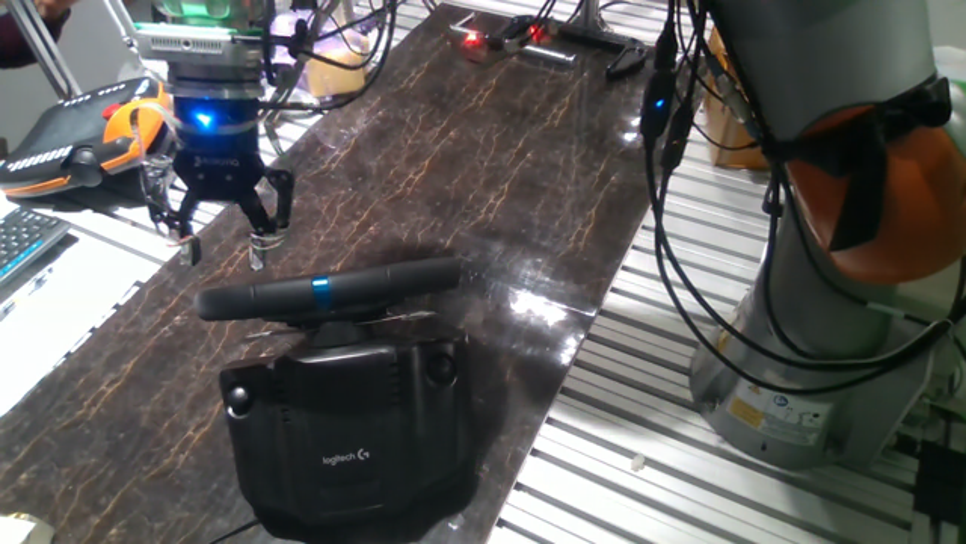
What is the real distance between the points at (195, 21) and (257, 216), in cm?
18.3
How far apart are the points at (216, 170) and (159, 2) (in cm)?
15.3
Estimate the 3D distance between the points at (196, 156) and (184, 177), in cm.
2.5
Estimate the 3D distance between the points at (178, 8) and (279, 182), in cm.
17.1
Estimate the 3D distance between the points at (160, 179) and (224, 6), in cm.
18.0
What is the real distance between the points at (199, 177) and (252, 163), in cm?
5.1
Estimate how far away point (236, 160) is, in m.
0.665
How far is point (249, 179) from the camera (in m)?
0.671
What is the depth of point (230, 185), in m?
0.664
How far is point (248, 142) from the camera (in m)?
0.654
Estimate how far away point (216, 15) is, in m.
0.595
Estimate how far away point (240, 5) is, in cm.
60.4
